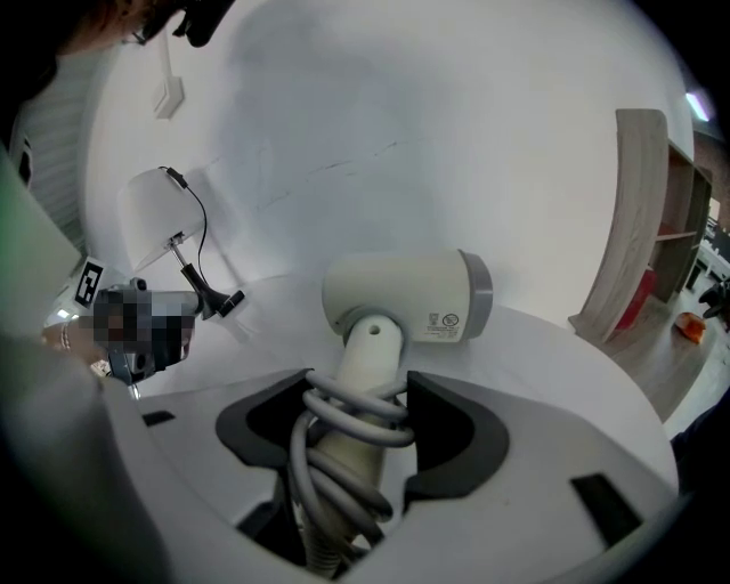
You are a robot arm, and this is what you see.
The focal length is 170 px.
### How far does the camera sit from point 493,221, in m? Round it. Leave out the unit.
0.27

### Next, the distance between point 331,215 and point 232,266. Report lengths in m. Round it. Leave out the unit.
0.34

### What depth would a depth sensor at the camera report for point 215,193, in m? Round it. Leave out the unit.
0.30

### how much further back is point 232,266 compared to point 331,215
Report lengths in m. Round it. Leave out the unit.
0.11

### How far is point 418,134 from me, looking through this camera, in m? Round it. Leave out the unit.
0.21

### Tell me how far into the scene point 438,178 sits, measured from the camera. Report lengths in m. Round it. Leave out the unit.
0.25

